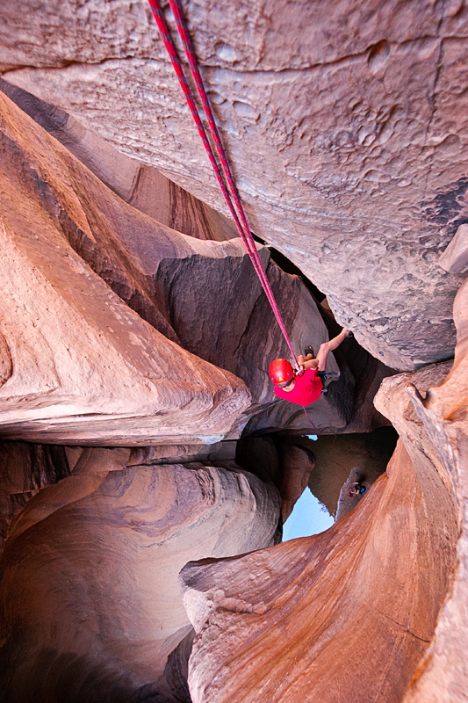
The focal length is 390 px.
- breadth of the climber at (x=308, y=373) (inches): 18
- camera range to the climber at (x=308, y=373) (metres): 3.60
